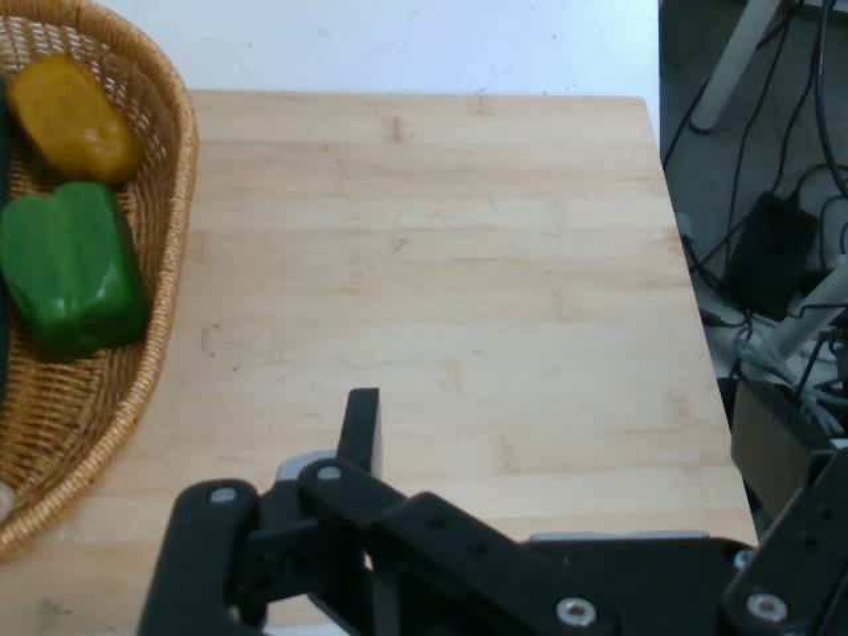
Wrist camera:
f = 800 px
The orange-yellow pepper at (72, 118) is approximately 5.2cm in width.
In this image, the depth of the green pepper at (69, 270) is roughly 41.0cm.
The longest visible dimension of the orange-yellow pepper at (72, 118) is 8.8cm.
